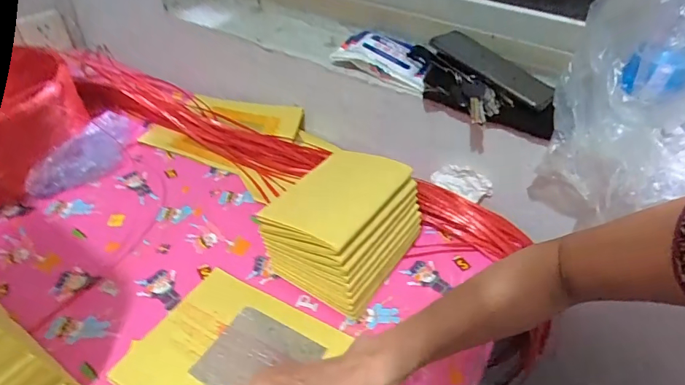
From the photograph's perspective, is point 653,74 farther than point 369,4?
No

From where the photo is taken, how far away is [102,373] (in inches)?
17.10

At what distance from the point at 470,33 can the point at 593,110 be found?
0.206 m

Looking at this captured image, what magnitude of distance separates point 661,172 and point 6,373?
1.992 feet

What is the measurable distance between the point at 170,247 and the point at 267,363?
0.701ft

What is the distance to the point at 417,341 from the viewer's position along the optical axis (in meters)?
0.341

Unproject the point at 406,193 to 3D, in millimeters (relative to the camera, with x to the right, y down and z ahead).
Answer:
(74, 1, 500)

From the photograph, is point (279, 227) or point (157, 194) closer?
point (279, 227)

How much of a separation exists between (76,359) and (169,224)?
0.196m

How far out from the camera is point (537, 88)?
0.564 meters

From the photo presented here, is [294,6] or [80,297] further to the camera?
[294,6]

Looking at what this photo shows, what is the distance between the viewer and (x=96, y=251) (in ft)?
1.806

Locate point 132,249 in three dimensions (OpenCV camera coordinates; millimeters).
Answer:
(-268, 72, 559)

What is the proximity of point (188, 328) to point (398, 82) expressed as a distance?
41.7 cm

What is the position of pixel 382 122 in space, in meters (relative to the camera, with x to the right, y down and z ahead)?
(0.060, -0.104, 0.656)

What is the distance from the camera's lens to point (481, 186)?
59.6cm

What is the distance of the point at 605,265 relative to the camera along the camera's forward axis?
0.341 meters

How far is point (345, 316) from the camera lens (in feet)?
1.596

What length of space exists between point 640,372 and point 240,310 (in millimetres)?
578

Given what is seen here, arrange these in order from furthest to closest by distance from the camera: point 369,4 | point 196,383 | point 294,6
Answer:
point 294,6
point 369,4
point 196,383

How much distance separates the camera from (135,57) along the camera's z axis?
99.8 cm

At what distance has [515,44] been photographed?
1.953ft

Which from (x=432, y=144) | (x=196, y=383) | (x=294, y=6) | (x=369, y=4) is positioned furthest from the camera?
(x=294, y=6)
